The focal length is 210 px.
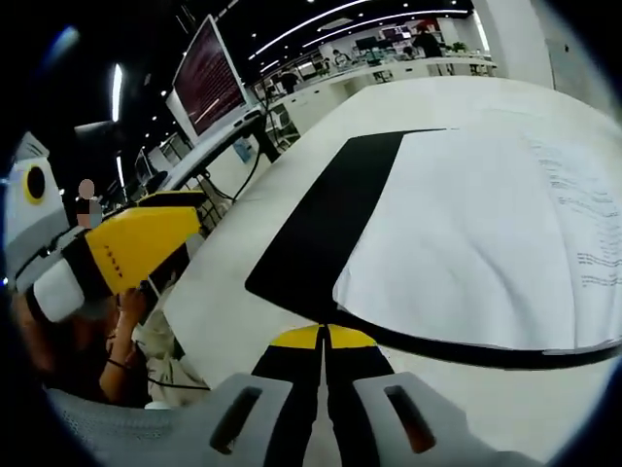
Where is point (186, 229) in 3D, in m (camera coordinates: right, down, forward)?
(-0.053, -0.004, 0.069)

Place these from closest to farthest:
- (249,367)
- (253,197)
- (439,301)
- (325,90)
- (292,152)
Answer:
(439,301) < (249,367) < (253,197) < (292,152) < (325,90)

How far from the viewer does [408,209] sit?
0.574ft

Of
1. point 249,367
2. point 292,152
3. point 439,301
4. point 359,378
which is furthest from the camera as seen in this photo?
point 292,152

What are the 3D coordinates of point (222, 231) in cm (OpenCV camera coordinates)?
(-16.9, -1.3, 33.0)

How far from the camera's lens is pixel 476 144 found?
188mm

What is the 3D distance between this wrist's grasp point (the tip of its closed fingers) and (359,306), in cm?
3.0

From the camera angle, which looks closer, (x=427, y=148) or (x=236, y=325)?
(x=236, y=325)

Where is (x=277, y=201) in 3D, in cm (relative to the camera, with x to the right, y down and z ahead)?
(-6.3, -5.5, 30.3)

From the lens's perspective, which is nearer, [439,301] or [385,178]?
[439,301]

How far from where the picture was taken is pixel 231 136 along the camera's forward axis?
11.71 inches

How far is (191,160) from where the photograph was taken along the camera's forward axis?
1.012 feet

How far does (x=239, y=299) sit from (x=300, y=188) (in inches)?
7.06

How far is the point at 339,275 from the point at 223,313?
0.134 meters

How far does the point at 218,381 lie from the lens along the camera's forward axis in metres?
0.137

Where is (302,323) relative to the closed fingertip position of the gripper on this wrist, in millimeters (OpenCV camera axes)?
(-17, 5, 26)

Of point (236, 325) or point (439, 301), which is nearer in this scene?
point (439, 301)

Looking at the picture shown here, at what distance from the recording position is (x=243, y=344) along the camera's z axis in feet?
0.519

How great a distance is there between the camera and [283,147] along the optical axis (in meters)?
2.989

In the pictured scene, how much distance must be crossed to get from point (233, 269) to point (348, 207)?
15.6 cm

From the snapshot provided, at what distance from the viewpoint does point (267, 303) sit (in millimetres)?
181

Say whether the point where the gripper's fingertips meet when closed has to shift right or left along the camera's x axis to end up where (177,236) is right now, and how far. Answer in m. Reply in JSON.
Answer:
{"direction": "left", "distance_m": 0.060}

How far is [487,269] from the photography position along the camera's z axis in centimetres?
10.2

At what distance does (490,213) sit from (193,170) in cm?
37.8

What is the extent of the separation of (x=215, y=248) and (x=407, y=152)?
32.1 centimetres

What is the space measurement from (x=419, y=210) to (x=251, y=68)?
20.839 feet

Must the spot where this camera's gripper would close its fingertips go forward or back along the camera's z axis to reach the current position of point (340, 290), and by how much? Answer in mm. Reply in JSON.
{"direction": "forward", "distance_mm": 28}
